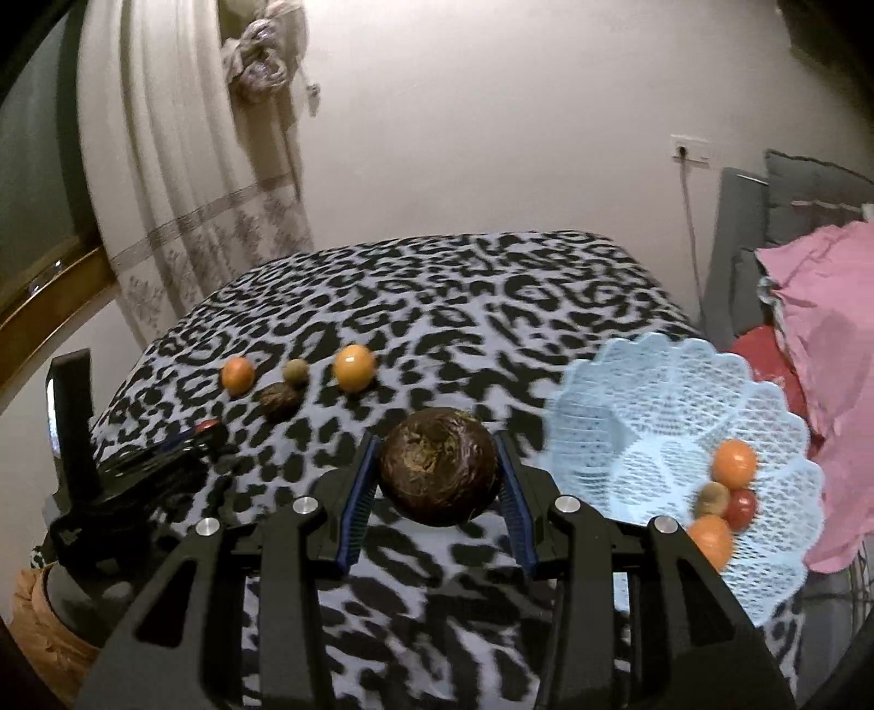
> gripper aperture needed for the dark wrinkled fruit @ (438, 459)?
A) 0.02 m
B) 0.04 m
B
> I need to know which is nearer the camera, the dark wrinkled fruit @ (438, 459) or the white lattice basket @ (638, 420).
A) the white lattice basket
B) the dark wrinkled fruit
B
